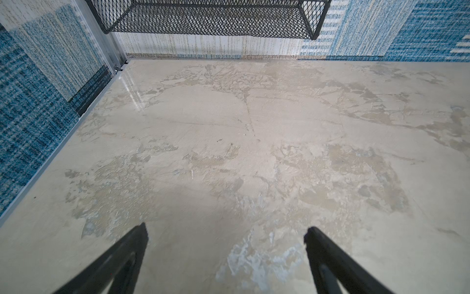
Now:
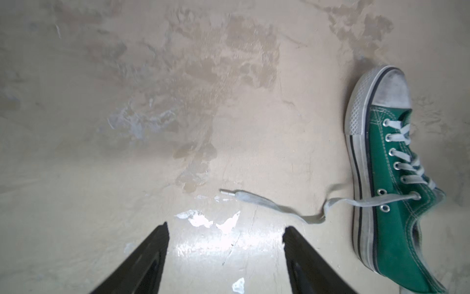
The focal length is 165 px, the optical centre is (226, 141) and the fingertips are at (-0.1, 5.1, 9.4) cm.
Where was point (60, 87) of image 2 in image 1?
[187, 222]
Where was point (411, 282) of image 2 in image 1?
out of view
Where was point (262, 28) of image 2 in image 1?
[363, 151]
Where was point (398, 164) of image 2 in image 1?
out of view
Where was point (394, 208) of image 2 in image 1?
out of view
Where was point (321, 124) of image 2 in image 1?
out of view
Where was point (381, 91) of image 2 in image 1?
out of view
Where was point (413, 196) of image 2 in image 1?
out of view
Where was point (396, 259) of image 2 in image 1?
out of view
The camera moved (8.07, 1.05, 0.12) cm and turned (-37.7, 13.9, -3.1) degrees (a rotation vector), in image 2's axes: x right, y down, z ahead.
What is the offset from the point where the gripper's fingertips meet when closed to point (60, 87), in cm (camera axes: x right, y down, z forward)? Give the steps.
In image 1: (187, 222)
Lens distortion: small
Without the rotation = (187, 222) rotated by (37.7, -13.9, 3.1) degrees = (144, 105)
Parallax in x = 144 - 60 = 84 px
Pixels from centre = 144 - 226 = -82 px
Depth = (focal length · move right - pixels from centre · move ahead) / parallax = (165 · 8.07 - (-82) · 0.12) / 84 = (1331.55 - (-9.84)) / 84 = 1341.39 / 84 = 16.0 cm
Right of the camera ≈ -16.1 cm
Down from the camera ≈ -4.9 cm
From the fingertips = (right, down, depth) - fingertips = (-16.1, -4.9, 16.0) - (-0.1, 5.1, 9.4) = (-16.0, -10.0, 6.6) cm
Is that point where the fingertips would close? no
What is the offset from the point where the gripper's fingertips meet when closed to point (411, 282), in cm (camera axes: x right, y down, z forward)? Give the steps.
In image 1: out of view, so can't triangulate
Estimated depth ≈ 18.9 cm
Right of the camera ≈ 21.2 cm
Down from the camera ≈ 15.1 cm
From the fingertips = (right, down, depth) - fingertips = (21.2, 15.1, 18.9) - (-0.1, 5.1, 9.4) = (21.3, 10.0, 9.5) cm
Is that point where the fingertips would close? no
